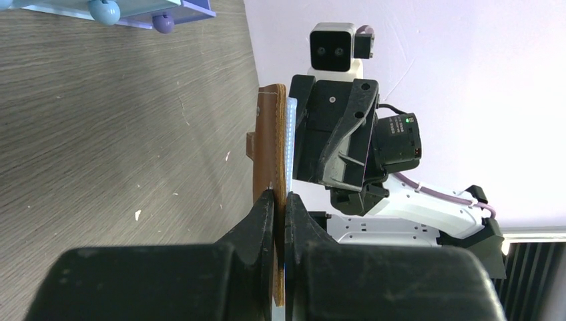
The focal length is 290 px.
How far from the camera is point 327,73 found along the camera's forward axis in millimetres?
294

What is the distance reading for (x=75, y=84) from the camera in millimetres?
218

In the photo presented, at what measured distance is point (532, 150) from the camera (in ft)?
2.38

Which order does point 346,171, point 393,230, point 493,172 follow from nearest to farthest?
1. point 346,171
2. point 393,230
3. point 493,172

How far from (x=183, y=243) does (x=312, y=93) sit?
229 millimetres

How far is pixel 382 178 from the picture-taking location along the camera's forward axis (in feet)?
1.22

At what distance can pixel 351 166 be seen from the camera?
245 mm

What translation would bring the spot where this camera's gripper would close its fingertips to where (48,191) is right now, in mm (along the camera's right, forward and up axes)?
(-155, 43, -2)

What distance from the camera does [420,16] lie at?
0.64 meters

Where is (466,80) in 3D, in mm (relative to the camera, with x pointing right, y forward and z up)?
(438, 681, 192)

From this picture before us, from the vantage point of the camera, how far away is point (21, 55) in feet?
0.60

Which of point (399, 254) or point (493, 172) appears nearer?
point (399, 254)

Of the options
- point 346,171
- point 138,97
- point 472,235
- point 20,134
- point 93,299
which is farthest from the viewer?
point 472,235

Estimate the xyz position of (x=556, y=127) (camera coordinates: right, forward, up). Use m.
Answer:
(0.665, 0.694, 0.082)

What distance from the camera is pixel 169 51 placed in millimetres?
344

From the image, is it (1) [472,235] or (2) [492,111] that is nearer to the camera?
(1) [472,235]

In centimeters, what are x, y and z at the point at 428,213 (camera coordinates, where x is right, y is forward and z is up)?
(21.3, 42.1, -7.7)

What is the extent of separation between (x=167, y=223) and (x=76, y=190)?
4.57 inches

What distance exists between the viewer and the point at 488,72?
667 millimetres

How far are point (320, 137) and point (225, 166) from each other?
254 millimetres

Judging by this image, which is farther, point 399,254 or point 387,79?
point 387,79

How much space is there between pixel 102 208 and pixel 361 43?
0.28 metres

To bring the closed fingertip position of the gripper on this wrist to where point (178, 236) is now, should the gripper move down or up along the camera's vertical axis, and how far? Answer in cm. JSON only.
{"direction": "down", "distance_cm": 6.9}

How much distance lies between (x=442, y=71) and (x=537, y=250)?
3.07m

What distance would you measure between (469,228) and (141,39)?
0.50 m

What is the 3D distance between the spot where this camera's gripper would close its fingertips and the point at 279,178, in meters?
0.02

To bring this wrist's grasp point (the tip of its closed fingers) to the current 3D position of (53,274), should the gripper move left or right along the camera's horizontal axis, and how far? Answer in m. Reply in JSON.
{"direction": "left", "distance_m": 0.023}
